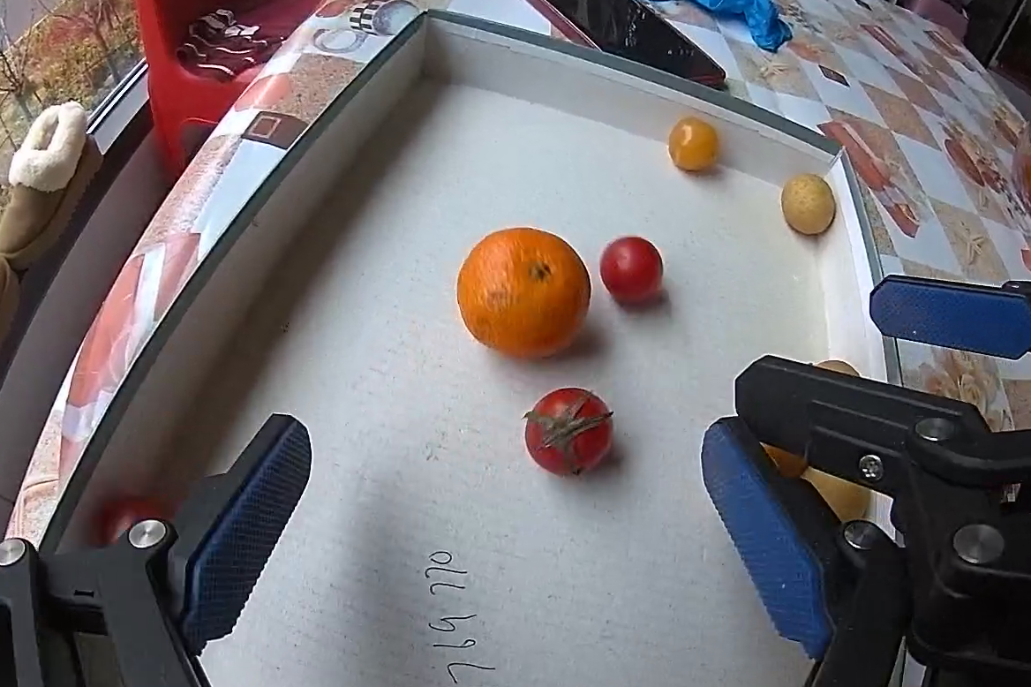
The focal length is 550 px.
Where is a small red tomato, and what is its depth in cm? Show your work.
Position in the image: (570, 423)
Endpoints: (525, 430), (611, 430)
Apparent size = 611 - 525 = 86 px
Physical size: about 2.2 cm
Depth = focal length * physical size / apparent size = 550 * 2.2 / 86 = 14.1 cm
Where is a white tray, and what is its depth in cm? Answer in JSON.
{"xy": [620, 670], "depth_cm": 11.1}
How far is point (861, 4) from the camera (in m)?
0.503
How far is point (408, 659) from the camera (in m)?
0.107
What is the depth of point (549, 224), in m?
0.201
